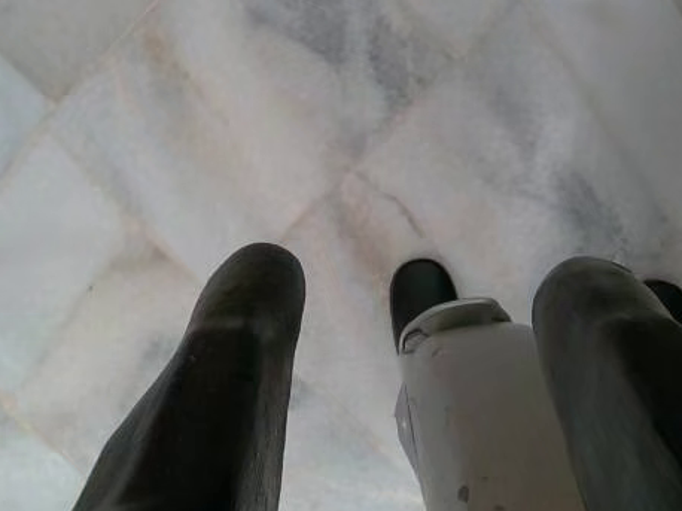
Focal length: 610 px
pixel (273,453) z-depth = 80mm
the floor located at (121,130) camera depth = 629mm
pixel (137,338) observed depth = 638mm
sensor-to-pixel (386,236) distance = 608mm
